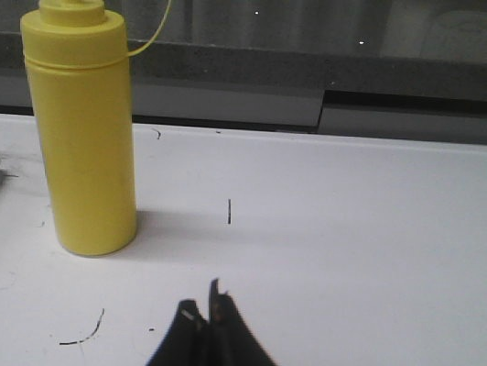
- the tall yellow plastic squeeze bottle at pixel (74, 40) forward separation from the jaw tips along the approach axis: 16.7 centimeters
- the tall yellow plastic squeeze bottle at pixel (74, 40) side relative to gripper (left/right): Left
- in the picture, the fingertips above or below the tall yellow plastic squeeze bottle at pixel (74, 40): Below
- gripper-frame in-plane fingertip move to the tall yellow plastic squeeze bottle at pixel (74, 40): Left by 7.2 centimeters, then up by 7.0 centimeters
